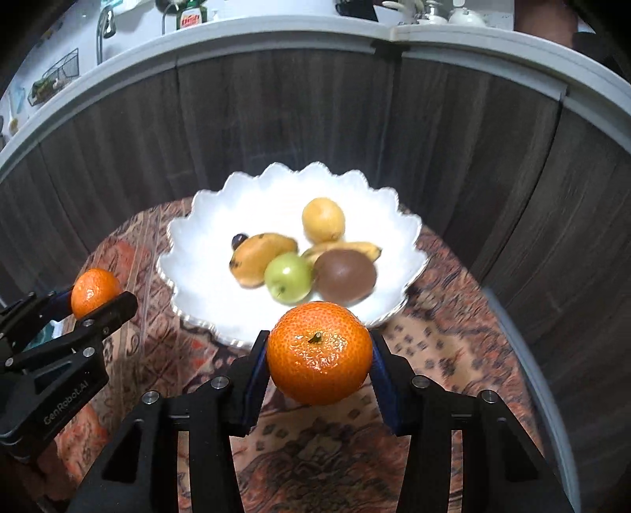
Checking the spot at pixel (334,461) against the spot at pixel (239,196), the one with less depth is the spot at pixel (334,461).
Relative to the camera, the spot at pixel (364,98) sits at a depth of 43.0 centimetres.
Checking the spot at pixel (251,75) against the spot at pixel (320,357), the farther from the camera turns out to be the spot at pixel (251,75).
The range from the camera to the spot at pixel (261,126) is 42.6 centimetres.
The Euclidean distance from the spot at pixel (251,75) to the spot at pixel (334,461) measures 57.4 centimetres.
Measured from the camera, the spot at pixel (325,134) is 47.8 centimetres away.
